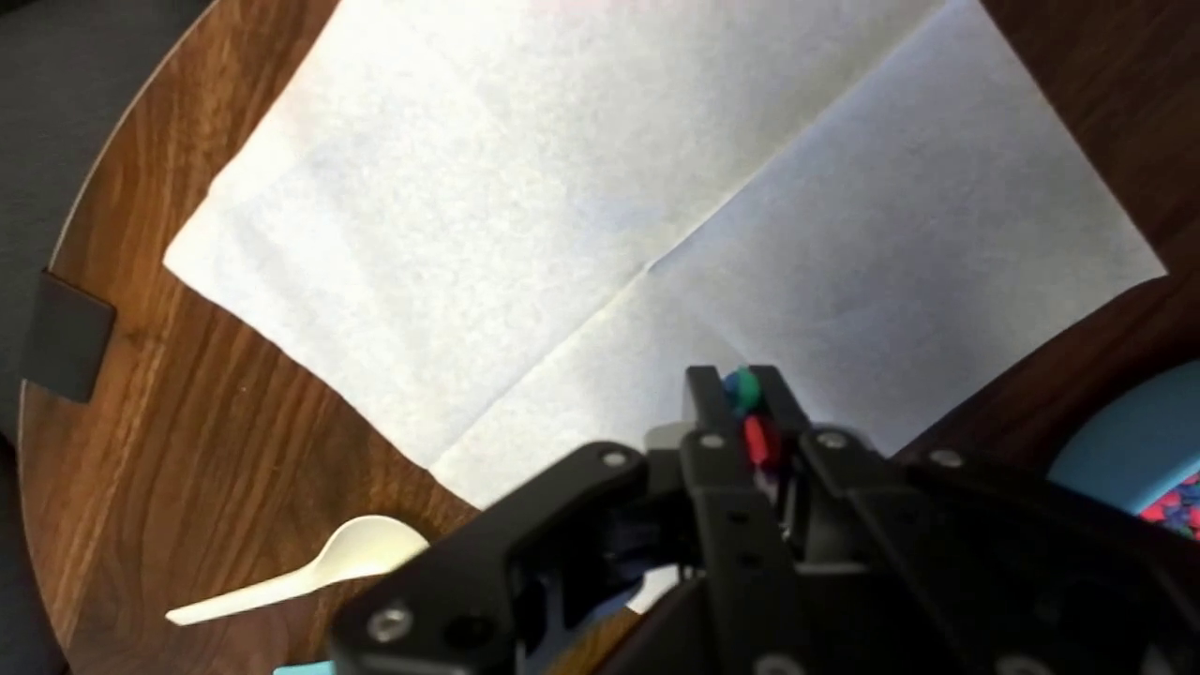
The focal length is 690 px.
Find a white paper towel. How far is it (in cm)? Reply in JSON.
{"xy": [451, 197], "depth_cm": 22.6}
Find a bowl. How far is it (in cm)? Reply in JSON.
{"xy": [1117, 451], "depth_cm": 21.4}
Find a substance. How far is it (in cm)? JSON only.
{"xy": [746, 393], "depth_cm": 16.4}
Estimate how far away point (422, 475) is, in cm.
28.1
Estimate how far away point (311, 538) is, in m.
0.300
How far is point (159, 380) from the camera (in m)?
0.267
